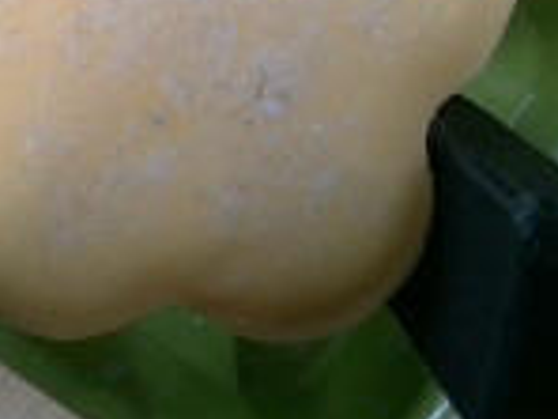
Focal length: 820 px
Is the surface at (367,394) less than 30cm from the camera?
Yes

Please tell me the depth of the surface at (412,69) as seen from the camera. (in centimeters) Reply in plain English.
The surface at (412,69) has a depth from the camera of 7cm.

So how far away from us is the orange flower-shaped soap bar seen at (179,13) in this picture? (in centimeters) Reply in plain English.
The orange flower-shaped soap bar seen at (179,13) lies at roughly 6cm from the camera.

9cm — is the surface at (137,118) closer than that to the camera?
Yes

